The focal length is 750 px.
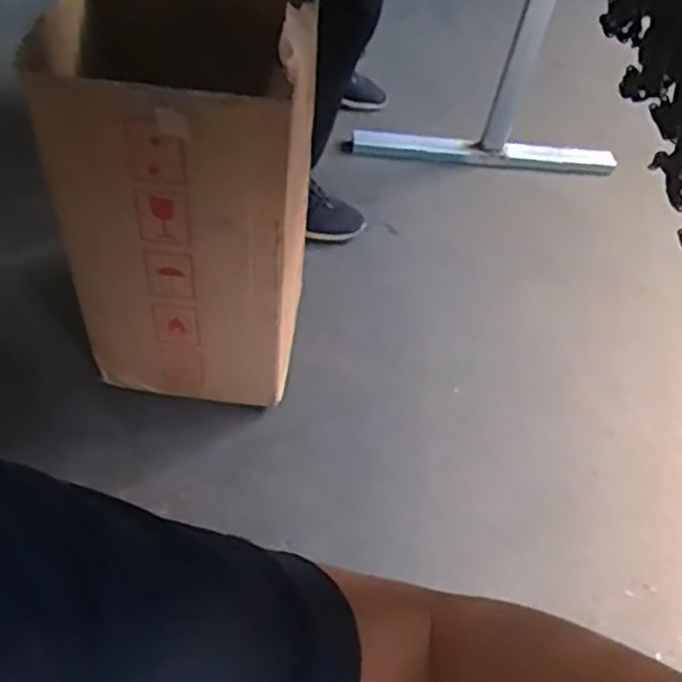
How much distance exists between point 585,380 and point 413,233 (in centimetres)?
43.7

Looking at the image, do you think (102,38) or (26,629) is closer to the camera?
(26,629)

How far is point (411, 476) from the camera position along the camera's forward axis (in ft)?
4.04

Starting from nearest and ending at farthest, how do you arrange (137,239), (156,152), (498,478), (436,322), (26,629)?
(26,629)
(156,152)
(137,239)
(498,478)
(436,322)

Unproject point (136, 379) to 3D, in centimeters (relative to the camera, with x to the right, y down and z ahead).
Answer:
(-30.6, 5.8, 111.5)

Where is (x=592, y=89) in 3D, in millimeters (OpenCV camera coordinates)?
(562, -562, 1679)

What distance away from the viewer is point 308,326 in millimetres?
1250

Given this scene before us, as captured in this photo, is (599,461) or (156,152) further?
(599,461)

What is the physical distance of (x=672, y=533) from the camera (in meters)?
1.11

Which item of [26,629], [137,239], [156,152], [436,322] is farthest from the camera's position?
[436,322]

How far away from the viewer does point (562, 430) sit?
123.2 cm

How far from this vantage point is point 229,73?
1.03 meters

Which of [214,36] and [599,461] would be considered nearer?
[214,36]

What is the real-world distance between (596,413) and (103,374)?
2.611 ft

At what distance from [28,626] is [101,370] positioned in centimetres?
96.8

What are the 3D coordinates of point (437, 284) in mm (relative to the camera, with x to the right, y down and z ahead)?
(178, -105, 1381)

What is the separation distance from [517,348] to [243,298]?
0.56m

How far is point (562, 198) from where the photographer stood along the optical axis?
1500 mm

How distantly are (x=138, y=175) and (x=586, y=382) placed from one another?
822 mm

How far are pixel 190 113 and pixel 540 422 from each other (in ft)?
2.53

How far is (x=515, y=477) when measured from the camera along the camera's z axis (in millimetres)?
1190

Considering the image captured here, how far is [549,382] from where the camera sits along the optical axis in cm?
127.2

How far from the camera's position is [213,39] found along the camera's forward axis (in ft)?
3.18
